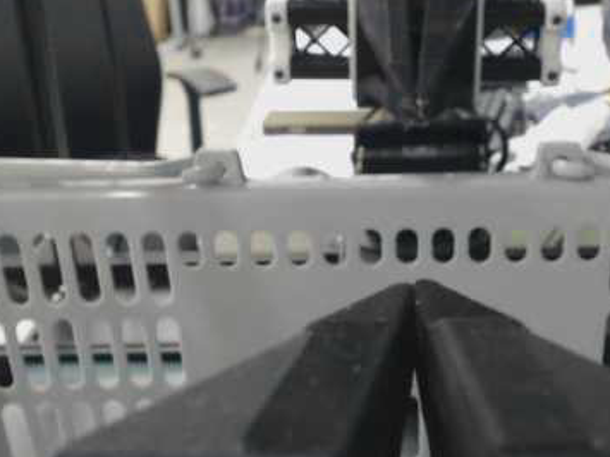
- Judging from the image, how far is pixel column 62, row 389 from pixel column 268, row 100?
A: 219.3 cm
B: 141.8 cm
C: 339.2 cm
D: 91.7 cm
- D
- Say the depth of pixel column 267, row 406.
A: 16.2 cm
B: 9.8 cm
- B
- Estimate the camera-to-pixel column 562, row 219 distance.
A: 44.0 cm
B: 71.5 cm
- A
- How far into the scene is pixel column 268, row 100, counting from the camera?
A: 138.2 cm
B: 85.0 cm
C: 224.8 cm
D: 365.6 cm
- A
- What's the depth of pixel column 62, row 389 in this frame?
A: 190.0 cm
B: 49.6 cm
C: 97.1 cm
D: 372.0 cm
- B
